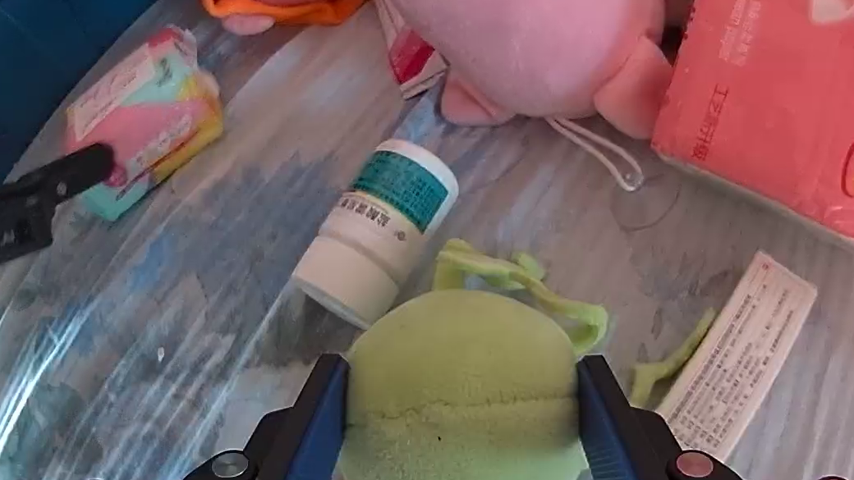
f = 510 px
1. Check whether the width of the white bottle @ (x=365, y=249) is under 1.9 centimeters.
Nope
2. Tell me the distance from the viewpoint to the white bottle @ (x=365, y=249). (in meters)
~0.155 meters
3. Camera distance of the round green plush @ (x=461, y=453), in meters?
~0.098 meters
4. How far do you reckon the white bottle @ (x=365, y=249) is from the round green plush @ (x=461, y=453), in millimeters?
~76 millimeters
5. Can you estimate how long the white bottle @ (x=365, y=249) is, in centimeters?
~6.2 centimeters
